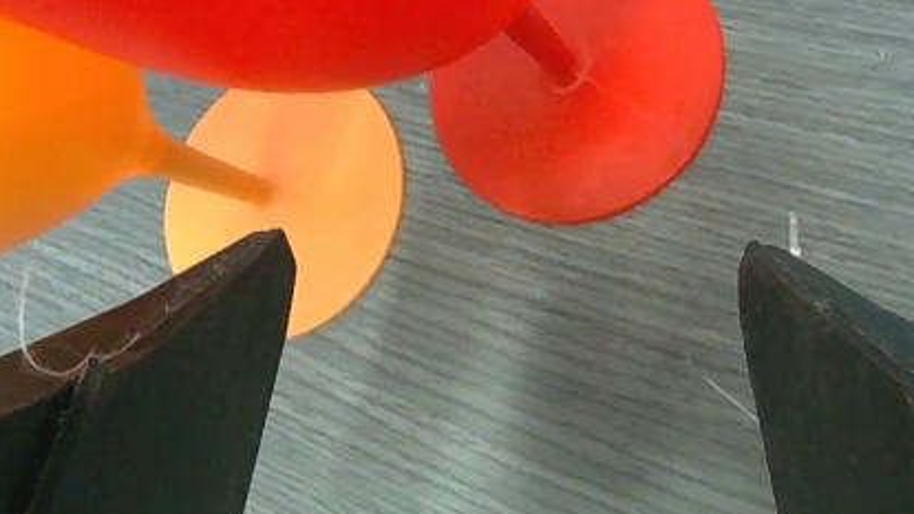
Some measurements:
Along the tool axis, the stem at (533, 31) sits beyond the tool tip by 5.4 cm.
The horizontal offset in the image from the tool tip to the stem at (533, 31) is 0.3 cm right.
